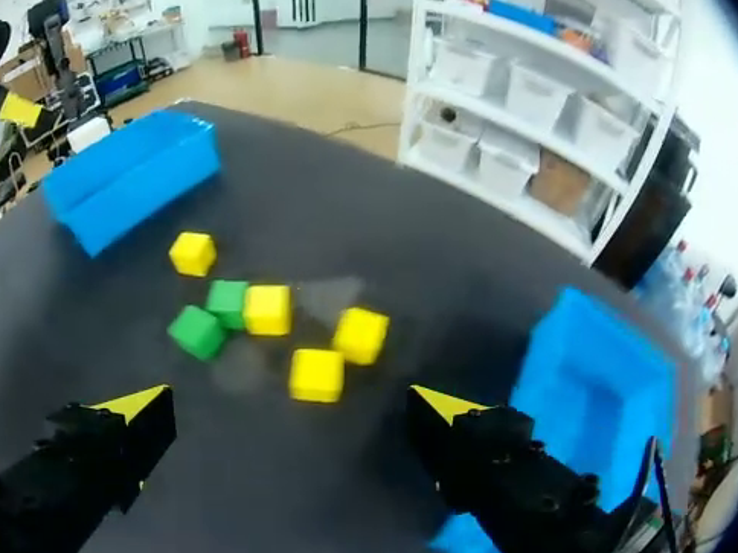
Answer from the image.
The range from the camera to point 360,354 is 24.4 centimetres.
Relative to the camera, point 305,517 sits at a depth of 17.3 centimetres.
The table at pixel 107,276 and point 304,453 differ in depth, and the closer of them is point 304,453.
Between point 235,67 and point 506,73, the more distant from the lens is point 235,67.
